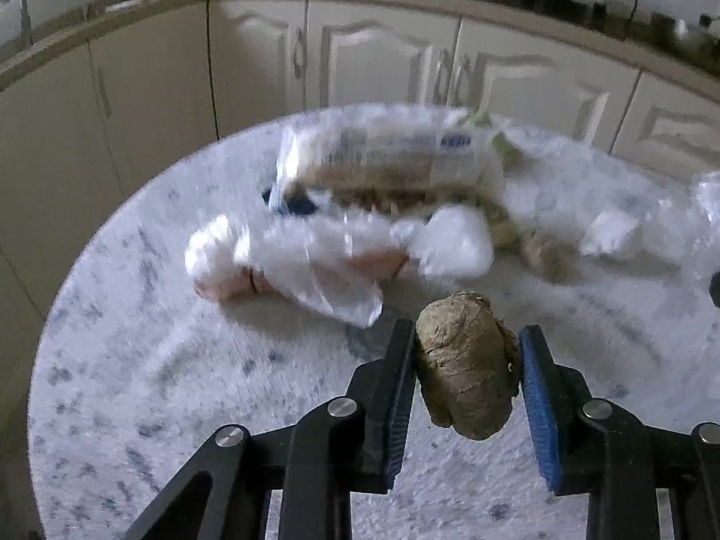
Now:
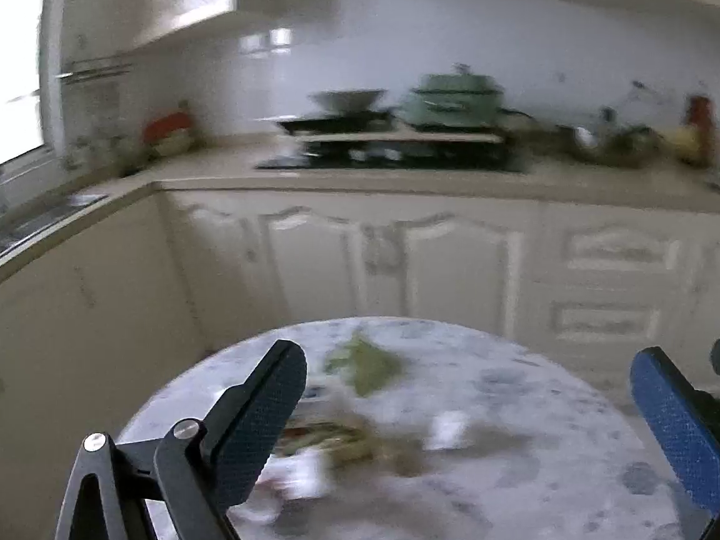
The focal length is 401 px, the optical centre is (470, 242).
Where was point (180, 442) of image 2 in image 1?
on the gripper
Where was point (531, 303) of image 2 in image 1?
hidden
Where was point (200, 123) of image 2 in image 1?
out of view
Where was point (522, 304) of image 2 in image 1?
hidden
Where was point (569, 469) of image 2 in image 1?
hidden
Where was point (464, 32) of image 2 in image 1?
out of view
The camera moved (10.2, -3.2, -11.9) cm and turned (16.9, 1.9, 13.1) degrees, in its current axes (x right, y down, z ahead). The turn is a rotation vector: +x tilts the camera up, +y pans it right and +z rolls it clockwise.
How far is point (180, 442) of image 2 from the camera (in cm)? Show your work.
Match in image 1: it moves with the camera, so can't triangulate
Estimated depth ≈ 5.9 cm
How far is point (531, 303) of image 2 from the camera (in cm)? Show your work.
Match in image 1: hidden, so can't triangulate
Estimated depth ≈ 106.4 cm
